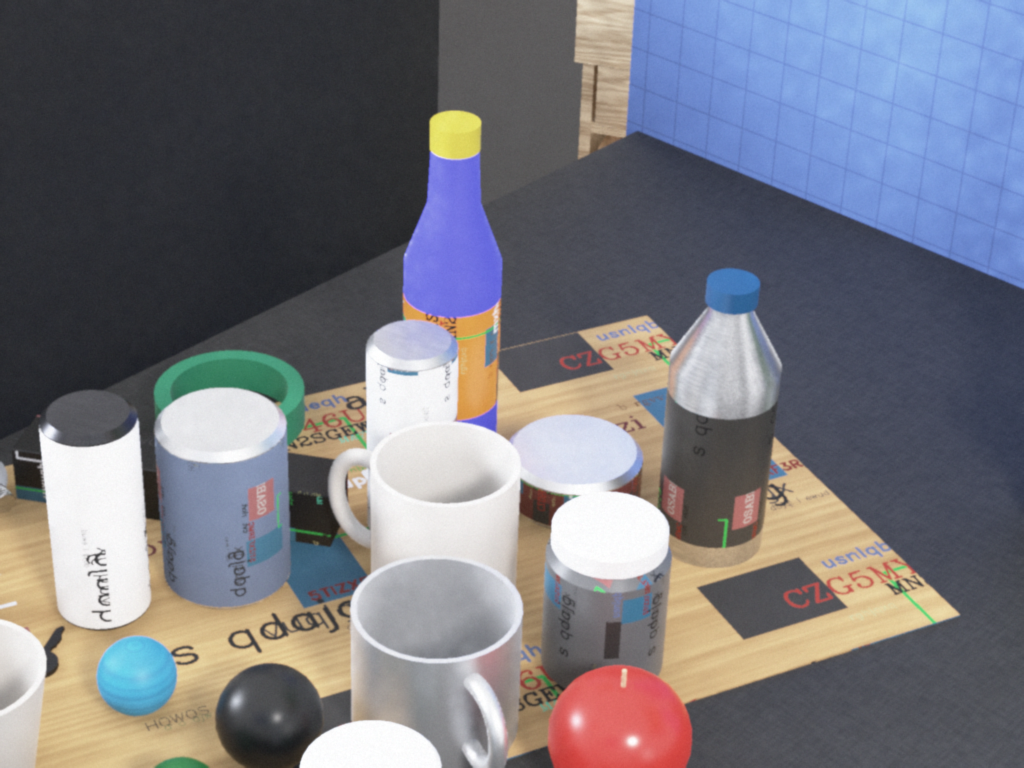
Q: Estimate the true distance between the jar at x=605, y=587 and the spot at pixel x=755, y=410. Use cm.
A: Approximately 16 centimeters.
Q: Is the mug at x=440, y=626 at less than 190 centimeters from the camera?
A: Yes.
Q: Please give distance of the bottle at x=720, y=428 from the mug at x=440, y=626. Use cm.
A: Approximately 20 centimeters.
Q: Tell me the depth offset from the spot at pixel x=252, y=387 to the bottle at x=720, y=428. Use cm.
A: Approximately -20 centimeters.
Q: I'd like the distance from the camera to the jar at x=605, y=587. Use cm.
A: Approximately 116 centimeters.
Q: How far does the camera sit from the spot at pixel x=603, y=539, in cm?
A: Approximately 116 centimeters.
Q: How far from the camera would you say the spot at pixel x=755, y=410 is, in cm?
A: Approximately 125 centimeters.
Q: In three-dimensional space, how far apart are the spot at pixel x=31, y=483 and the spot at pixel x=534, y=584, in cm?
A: Approximately 32 centimeters.
